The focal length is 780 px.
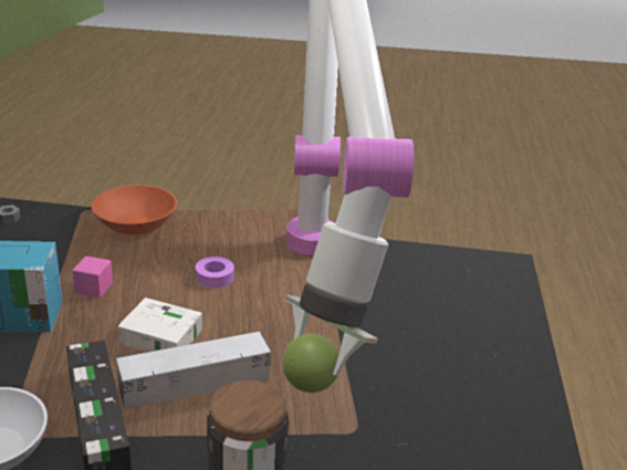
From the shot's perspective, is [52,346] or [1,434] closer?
[1,434]

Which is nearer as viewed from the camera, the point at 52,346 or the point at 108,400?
the point at 108,400

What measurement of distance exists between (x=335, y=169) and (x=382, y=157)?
0.371 meters

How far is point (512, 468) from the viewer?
0.861 m

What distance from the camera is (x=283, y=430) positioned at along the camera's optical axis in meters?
0.755

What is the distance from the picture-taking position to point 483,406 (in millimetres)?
945

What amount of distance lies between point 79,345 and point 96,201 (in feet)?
1.259

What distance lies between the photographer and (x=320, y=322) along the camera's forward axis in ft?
3.510

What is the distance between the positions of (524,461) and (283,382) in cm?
28.7

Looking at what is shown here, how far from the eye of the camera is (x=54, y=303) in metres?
1.026

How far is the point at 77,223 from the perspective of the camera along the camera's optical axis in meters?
1.266

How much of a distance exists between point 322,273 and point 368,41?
11.39 inches

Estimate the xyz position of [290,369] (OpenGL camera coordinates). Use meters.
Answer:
(-0.024, -0.140, -0.813)

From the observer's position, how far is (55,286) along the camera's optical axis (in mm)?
1030

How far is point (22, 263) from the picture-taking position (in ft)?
3.183

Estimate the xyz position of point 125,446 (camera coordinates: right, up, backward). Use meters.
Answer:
(-0.194, -0.219, -0.795)
